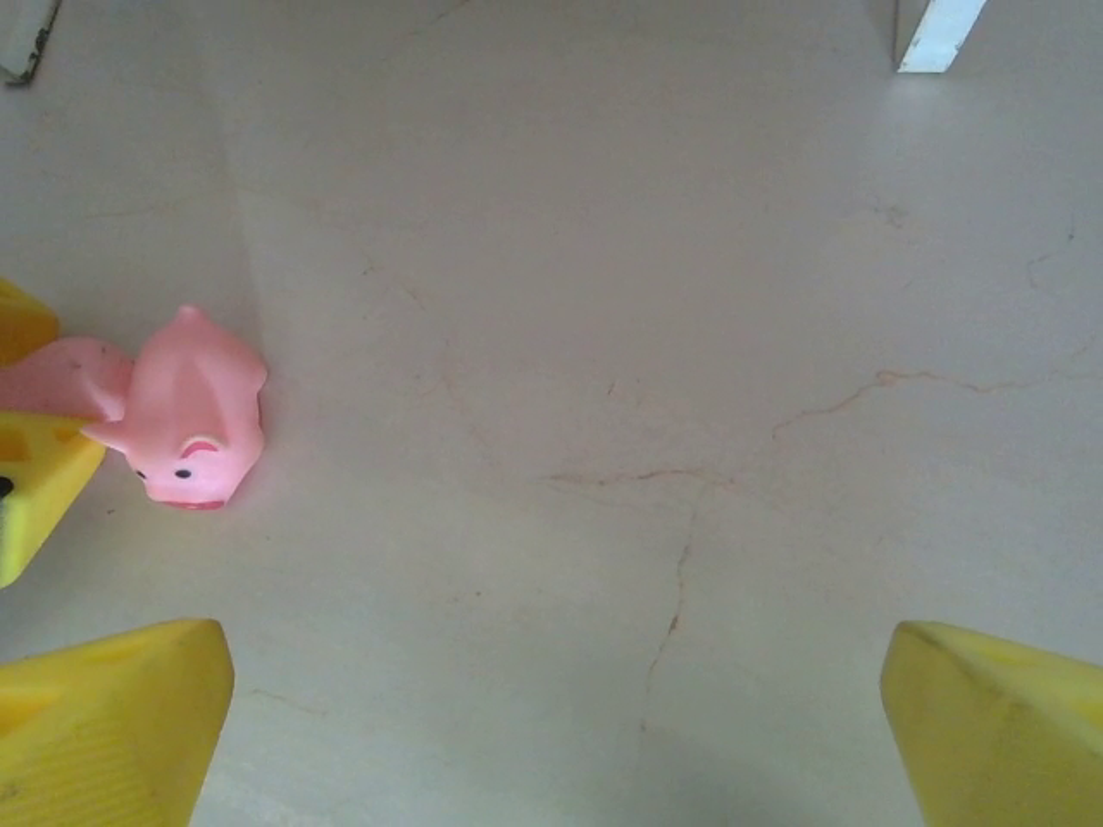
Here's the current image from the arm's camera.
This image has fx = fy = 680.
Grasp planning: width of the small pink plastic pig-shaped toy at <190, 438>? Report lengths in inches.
1.4in.
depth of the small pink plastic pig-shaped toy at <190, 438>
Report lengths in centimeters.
15.7cm.
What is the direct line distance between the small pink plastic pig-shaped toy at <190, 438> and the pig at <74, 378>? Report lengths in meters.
0.039m.
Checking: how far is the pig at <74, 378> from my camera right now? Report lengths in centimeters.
16.8cm.
